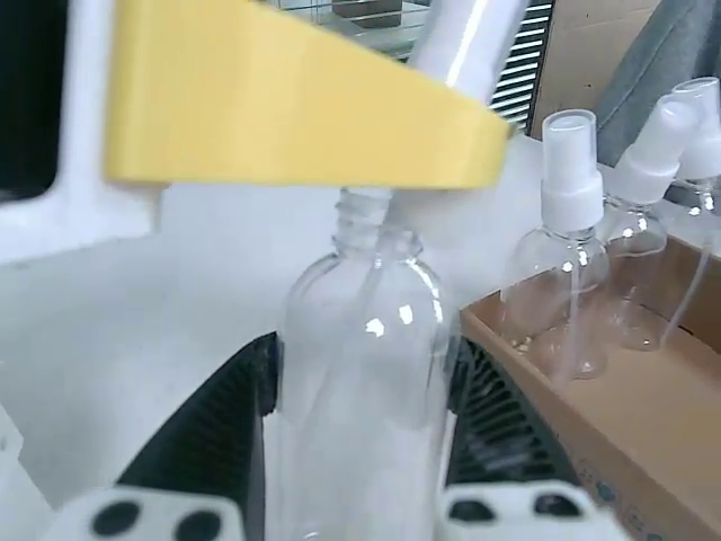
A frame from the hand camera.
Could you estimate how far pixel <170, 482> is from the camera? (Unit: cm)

8.1

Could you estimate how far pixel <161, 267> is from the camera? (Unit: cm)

36.4

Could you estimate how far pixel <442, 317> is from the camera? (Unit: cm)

11.7

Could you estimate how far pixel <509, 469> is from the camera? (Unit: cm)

8.6

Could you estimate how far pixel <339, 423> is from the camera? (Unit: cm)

12.5

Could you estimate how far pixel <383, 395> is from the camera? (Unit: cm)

12.1

